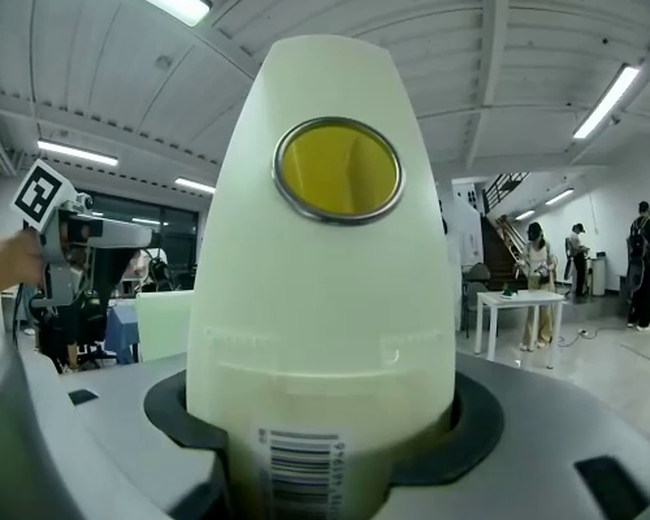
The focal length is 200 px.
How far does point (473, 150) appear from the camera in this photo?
2.197 meters

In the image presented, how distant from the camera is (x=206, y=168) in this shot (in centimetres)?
279.8

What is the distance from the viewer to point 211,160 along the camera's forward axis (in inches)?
111.11

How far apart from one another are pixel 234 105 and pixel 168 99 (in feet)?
2.527

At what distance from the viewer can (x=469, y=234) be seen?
4387 mm

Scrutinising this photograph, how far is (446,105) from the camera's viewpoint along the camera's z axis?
5.532 feet

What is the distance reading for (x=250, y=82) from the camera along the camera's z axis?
1190 millimetres

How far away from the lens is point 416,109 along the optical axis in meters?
1.833

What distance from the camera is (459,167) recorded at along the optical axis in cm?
288.3

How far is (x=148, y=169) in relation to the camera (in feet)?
8.909

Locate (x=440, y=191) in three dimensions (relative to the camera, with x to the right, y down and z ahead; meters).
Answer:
(2.100, -1.211, 3.150)

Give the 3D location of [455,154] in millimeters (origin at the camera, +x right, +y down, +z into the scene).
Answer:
(2226, -1751, 2693)

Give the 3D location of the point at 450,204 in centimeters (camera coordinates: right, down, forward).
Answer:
(222.1, -94.3, 304.8)
